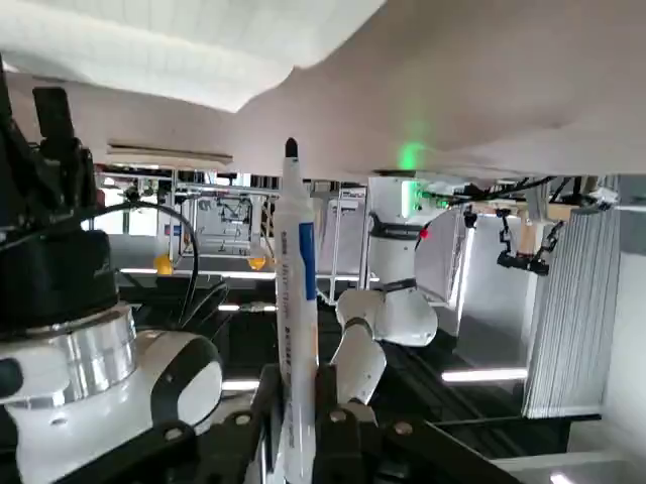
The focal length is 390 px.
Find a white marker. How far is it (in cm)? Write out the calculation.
Location: (299, 333)
Opposite edges: (277, 311), (317, 310)
Span in the image = sqrt((317 - 277)^2 + (311 - 310)^2) = 40 px
Physical span ≈ 1.4 cm
Distance from the camera = focal length * physical span / span in the image = 390 * 1.4 / 40 = 13.7 cm
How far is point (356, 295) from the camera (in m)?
0.920
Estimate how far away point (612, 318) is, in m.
2.934
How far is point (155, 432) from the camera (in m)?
0.102
